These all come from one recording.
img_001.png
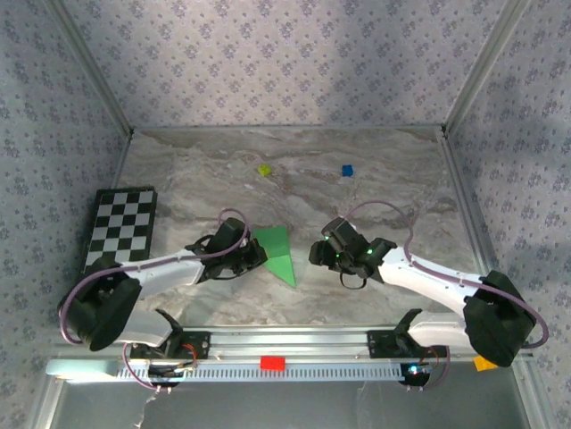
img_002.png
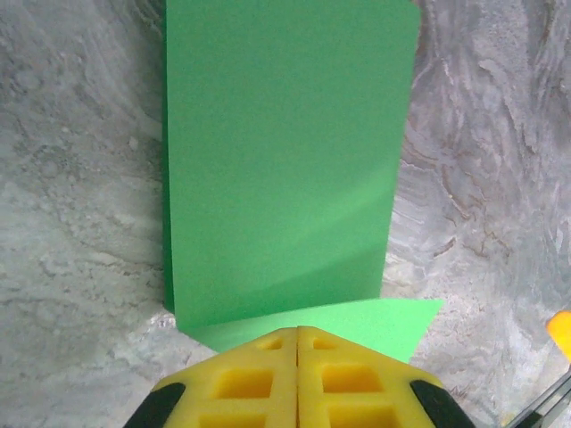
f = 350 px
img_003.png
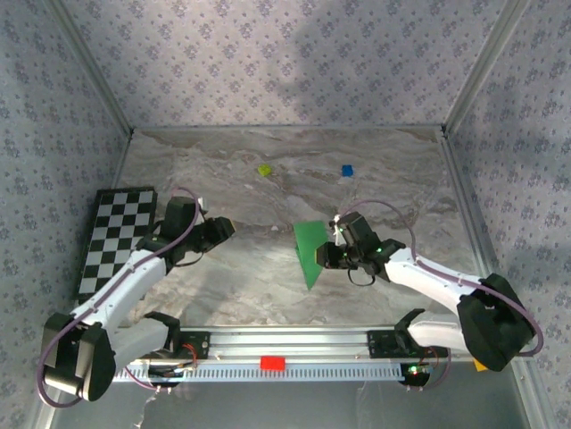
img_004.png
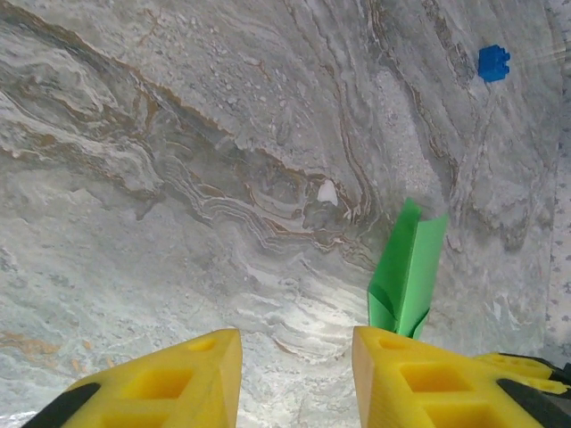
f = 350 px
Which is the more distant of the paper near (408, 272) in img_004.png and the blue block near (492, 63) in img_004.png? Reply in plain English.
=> The blue block is farther.
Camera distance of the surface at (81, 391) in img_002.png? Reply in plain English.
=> The camera is 9.2 cm from the surface at (81, 391) in img_002.png.
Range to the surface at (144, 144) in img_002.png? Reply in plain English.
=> Estimated at 9.1 cm.
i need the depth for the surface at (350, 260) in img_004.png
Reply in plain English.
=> About 27.7 cm from the camera.
